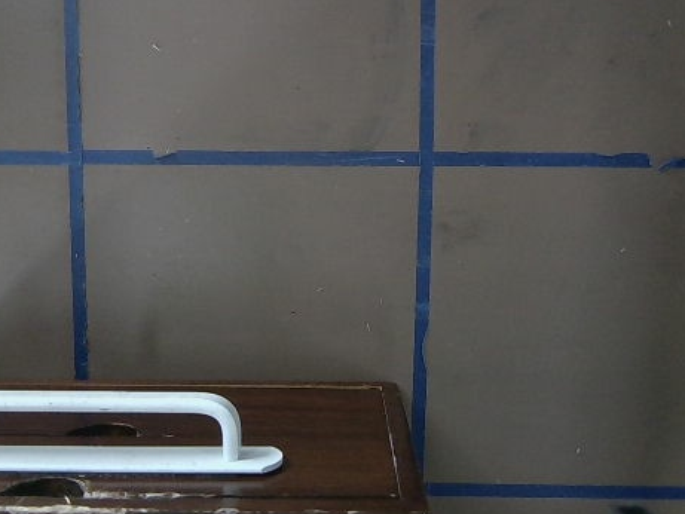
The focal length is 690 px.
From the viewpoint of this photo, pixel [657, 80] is 466 millimeters away.
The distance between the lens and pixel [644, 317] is 481 millimeters.
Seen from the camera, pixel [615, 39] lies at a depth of 464 millimeters.
